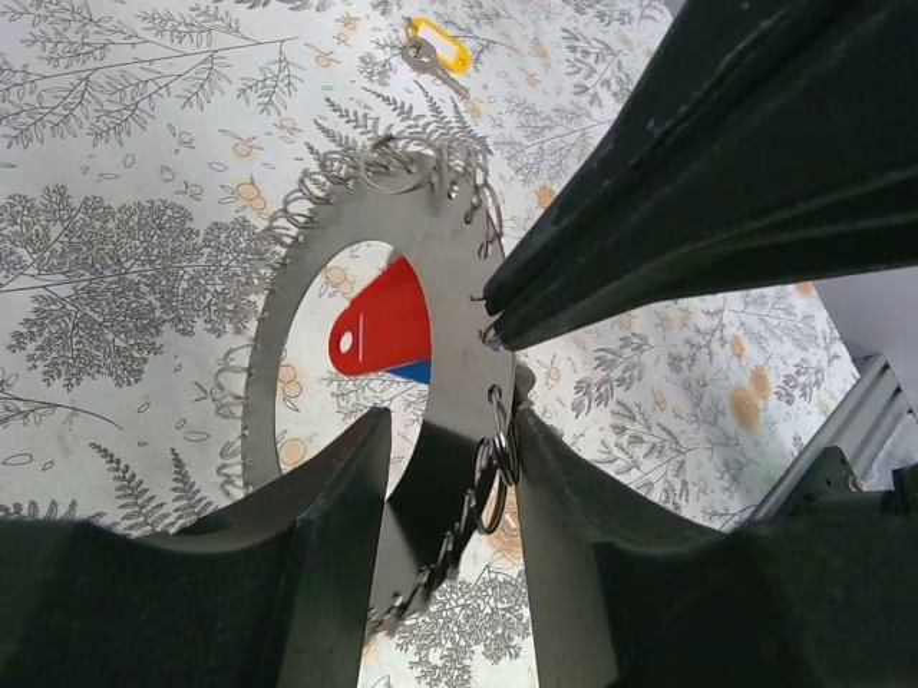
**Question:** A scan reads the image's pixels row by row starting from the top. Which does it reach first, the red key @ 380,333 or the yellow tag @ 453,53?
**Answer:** the yellow tag

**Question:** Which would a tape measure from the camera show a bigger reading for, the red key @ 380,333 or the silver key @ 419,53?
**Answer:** the silver key

